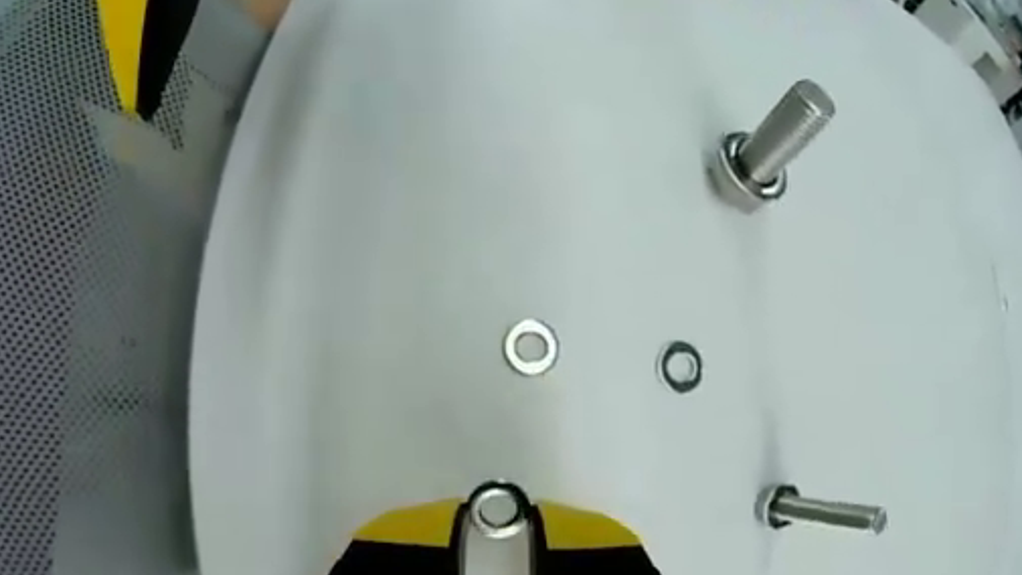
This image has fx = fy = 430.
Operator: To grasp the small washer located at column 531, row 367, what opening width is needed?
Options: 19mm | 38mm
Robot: 19mm
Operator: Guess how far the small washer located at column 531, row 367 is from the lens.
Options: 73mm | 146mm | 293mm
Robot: 146mm
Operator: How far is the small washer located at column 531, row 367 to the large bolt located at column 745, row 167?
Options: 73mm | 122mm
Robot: 122mm
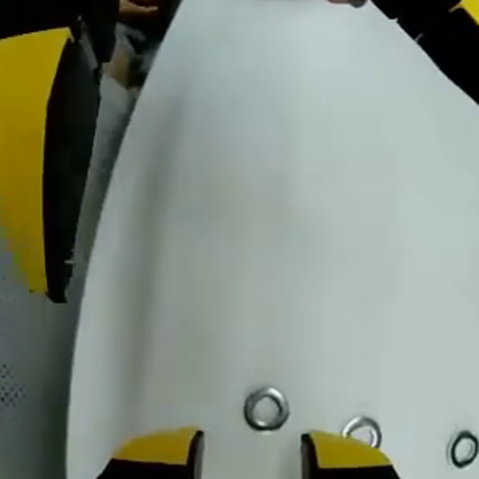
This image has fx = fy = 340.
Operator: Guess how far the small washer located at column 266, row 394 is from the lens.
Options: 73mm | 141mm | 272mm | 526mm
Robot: 141mm
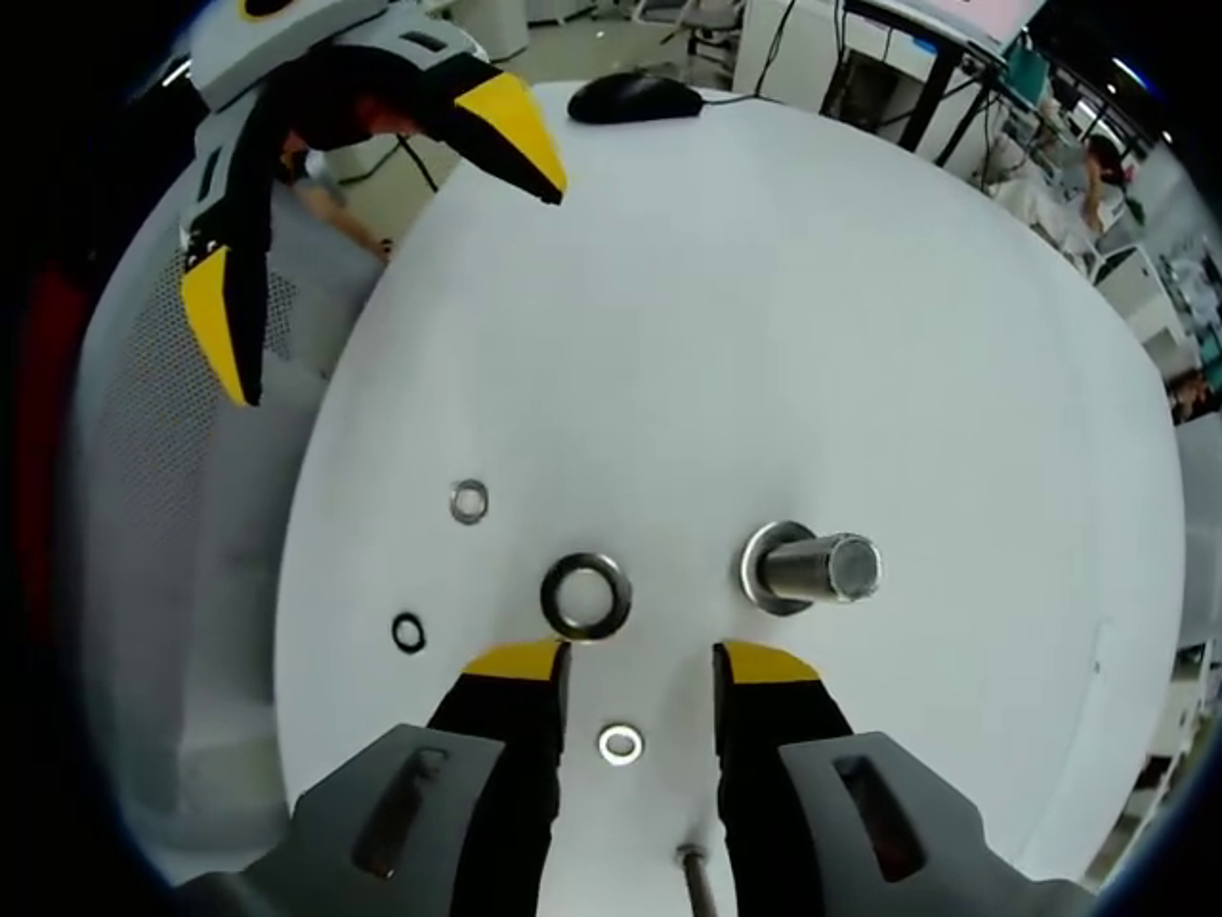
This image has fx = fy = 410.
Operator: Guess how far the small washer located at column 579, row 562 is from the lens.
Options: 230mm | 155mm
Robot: 155mm
